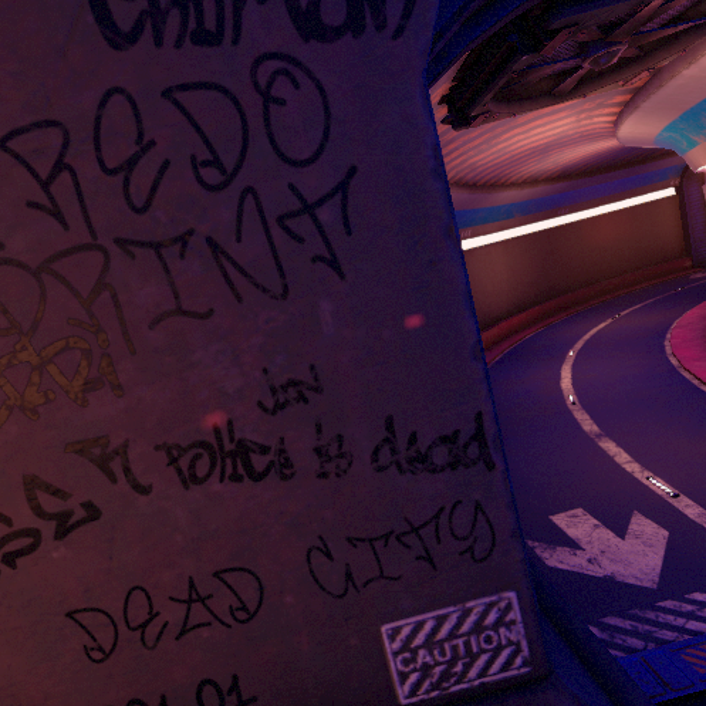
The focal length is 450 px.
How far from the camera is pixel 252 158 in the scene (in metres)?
2.45

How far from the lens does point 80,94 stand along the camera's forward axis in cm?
232

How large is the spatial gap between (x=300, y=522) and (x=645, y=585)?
1015cm

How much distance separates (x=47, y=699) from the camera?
2.70m

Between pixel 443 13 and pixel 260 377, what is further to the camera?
pixel 443 13

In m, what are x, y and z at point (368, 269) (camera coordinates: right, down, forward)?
(0.08, -0.47, 2.59)

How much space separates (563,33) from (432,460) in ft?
30.4

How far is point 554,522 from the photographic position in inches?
491

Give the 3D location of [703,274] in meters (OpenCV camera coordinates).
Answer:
(32.20, -7.11, 44.04)

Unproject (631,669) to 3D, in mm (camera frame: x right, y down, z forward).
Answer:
(4694, 5384, 7851)

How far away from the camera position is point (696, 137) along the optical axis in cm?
1919

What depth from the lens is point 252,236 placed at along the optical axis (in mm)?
2502

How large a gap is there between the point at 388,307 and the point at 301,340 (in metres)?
0.53

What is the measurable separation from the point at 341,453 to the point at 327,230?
1.30 meters

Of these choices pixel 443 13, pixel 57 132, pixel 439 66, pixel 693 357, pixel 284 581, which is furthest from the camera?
pixel 693 357

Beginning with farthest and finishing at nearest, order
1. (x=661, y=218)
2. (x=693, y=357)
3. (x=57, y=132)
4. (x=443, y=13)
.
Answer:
(x=661, y=218) → (x=693, y=357) → (x=443, y=13) → (x=57, y=132)

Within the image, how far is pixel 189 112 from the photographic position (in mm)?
2391

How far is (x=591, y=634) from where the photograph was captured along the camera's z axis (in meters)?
3.96

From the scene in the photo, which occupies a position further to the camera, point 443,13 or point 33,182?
point 443,13

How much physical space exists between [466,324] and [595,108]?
2174 centimetres

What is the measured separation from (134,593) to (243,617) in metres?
0.69

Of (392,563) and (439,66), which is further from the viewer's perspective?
(439,66)

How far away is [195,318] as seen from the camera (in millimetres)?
2521
